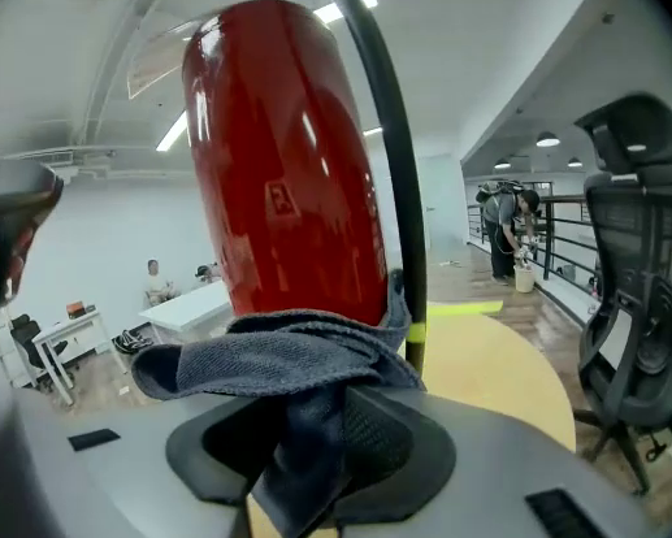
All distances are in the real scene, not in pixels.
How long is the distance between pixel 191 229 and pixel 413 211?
495.1 centimetres

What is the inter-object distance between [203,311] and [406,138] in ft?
2.451

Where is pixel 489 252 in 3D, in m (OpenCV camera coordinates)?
(3.048, -0.352, 3.460)

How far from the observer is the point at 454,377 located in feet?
0.819

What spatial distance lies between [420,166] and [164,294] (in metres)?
6.366

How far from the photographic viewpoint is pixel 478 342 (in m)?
0.311

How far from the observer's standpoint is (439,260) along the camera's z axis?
3633 millimetres

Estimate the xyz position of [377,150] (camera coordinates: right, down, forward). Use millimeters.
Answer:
(1183, -3240, 4968)

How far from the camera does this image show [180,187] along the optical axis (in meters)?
3.481

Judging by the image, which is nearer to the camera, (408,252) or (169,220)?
(408,252)

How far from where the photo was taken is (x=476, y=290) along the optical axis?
6.879 ft

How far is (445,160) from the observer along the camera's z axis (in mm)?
4421

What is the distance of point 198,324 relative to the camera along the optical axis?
548mm

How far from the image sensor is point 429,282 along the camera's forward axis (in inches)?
103.89

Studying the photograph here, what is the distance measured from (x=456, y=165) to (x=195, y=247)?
21.520 ft

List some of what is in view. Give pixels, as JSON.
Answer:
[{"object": "red cylinder", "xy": [277, 174]}, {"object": "cloth", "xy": [290, 376]}]

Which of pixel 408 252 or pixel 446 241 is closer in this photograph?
pixel 408 252

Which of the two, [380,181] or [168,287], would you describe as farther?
[380,181]
